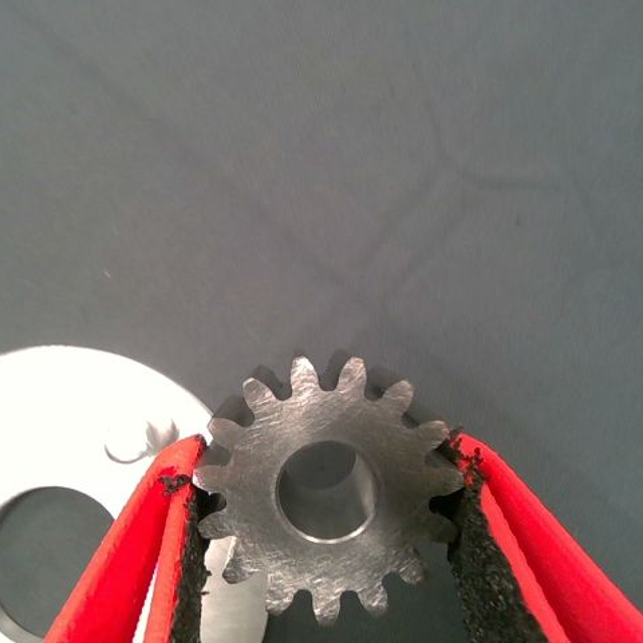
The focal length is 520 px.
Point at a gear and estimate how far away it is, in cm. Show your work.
Position in the image: (338, 512)
Edge pixels: (222, 408), (421, 561)
Span in the image = sqrt((421 - 222)^2 + (561 - 408)^2) = 251 px
Actual span ≈ 3.8 cm
Distance = focal length * actual span / span in the image = 520 * 3.8 / 251 = 7.9 cm
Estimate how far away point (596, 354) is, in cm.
16.7
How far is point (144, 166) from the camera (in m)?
0.186
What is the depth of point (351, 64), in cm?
18.5
